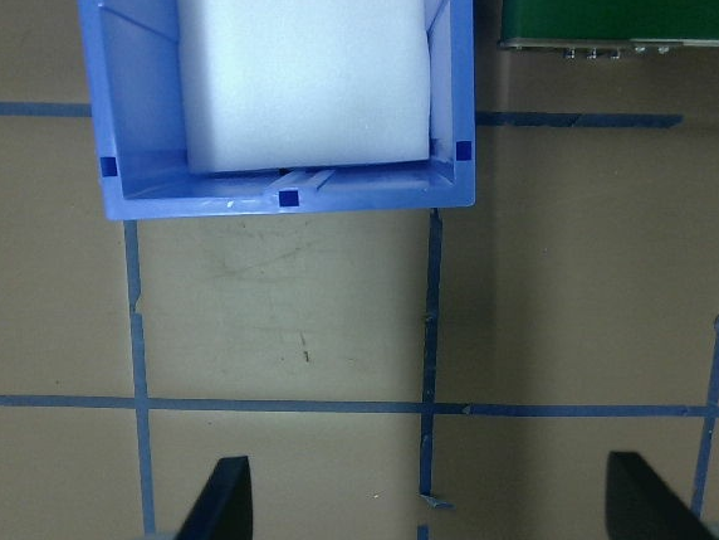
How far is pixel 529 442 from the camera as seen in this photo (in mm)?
495

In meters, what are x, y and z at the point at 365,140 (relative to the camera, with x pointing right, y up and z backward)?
(0.004, 0.092, -0.409)

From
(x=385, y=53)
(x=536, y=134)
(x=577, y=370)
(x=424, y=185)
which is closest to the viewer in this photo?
(x=424, y=185)

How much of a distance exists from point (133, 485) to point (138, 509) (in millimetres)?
24

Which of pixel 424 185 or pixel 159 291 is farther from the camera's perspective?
pixel 159 291

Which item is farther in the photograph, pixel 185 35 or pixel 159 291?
pixel 159 291

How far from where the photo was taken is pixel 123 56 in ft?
1.07

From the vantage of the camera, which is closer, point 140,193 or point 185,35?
point 140,193

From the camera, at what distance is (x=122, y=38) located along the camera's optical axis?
325 millimetres

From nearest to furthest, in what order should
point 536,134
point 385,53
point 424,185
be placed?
point 424,185 < point 385,53 < point 536,134

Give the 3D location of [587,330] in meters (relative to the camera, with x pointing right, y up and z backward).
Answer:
(0.187, -0.049, -0.470)

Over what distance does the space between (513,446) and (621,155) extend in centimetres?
25.5

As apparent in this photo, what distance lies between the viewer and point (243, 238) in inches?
18.33

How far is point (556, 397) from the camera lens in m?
0.48

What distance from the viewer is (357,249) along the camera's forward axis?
463 millimetres

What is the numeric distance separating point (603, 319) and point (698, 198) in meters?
0.12

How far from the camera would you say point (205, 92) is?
40.5 cm

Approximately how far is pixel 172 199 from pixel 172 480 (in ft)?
1.00

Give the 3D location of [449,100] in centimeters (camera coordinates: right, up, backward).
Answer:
(5.0, 9.4, -31.8)

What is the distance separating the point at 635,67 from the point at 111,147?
1.195 feet

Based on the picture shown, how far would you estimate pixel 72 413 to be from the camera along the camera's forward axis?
19.99 inches

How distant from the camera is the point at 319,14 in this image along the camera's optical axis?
39.2 centimetres

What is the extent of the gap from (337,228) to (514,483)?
270mm
